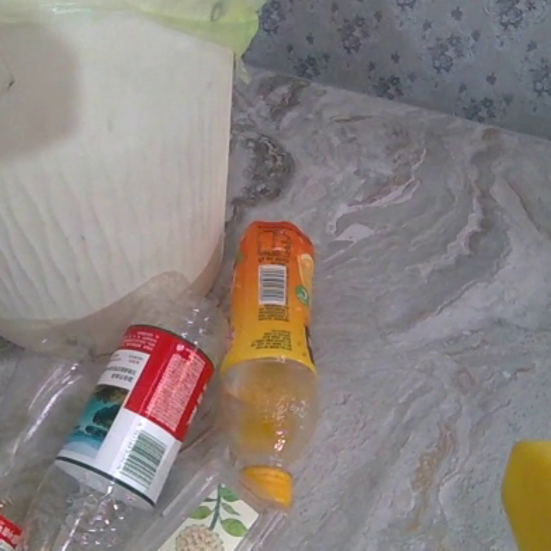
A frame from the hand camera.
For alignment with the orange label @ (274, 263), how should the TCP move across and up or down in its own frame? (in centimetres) 3.3 cm right / 9.5 cm down.
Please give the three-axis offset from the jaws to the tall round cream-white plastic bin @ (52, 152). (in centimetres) 8.5 cm left / 0.6 cm up / 19.4 cm forward.
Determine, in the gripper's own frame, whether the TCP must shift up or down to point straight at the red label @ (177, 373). Down.
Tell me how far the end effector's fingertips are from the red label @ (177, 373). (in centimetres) 23.5 cm.
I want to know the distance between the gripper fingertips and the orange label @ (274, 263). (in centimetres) 30.0 cm.
